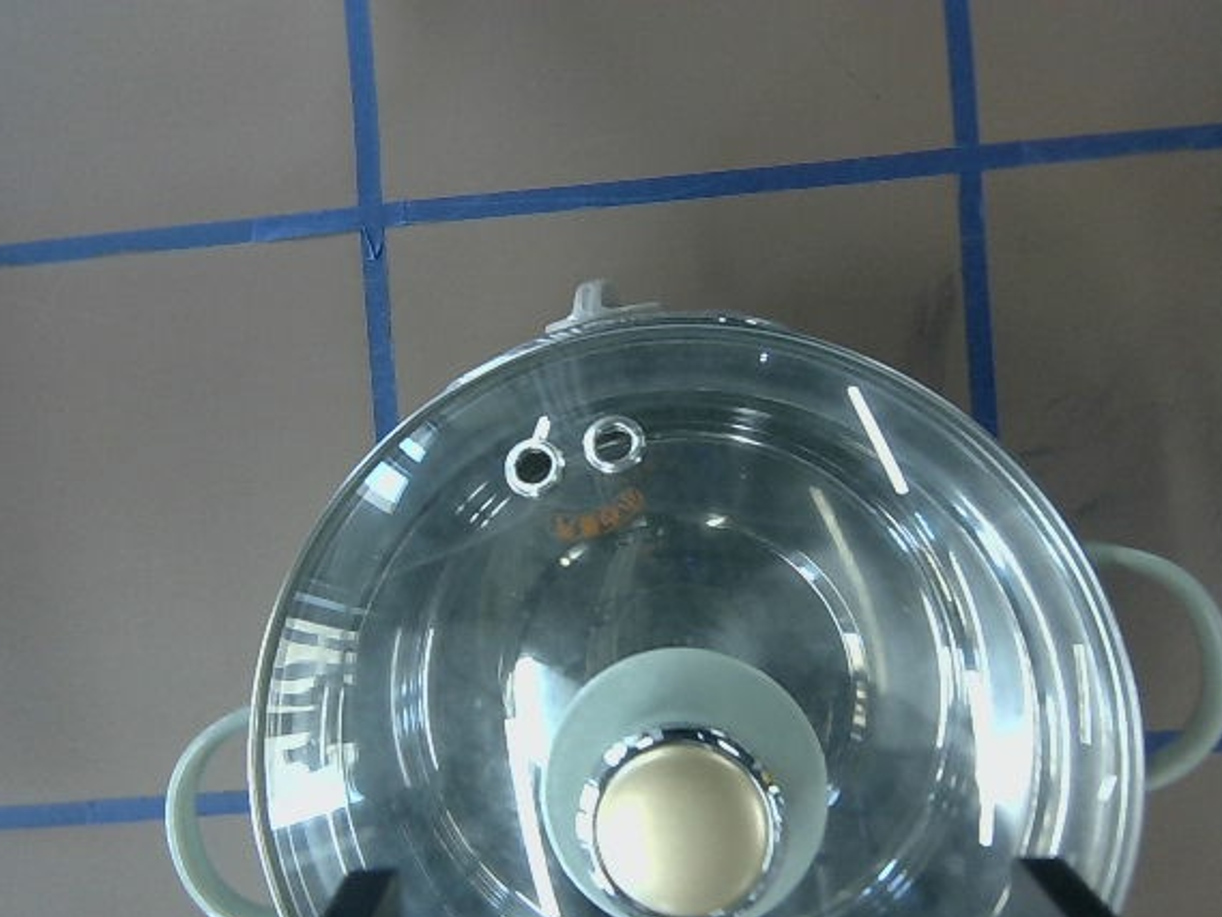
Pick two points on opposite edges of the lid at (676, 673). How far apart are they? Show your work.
Real size ≈ 23.4 cm
Edge pixels: (258, 673), (1128, 673)
Size in pixels = 1128 - 258 = 870 px
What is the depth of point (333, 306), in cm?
40.9
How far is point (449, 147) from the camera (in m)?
0.404
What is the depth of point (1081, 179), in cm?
39.0
